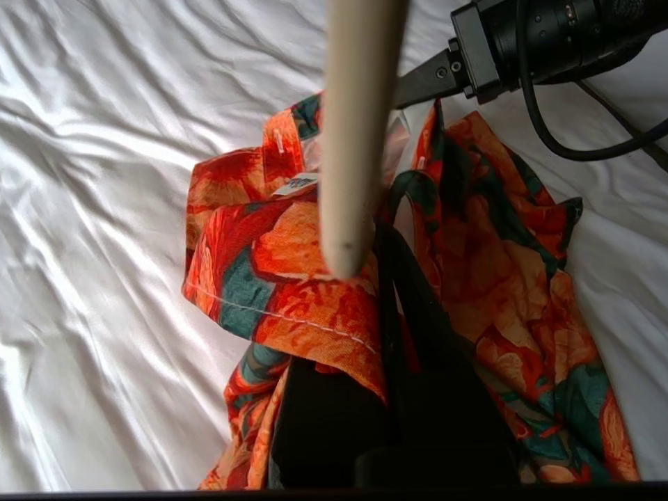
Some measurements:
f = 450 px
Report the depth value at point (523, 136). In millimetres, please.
I'd estimate 500 millimetres.

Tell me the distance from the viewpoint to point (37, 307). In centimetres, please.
Point (37, 307) sits about 35.1 centimetres away.

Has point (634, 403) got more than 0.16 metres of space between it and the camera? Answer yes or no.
yes

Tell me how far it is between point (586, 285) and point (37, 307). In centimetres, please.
It comes to 48.2 centimetres.

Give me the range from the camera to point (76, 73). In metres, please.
The camera is 0.449 metres from point (76, 73).

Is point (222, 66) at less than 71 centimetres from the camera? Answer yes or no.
yes

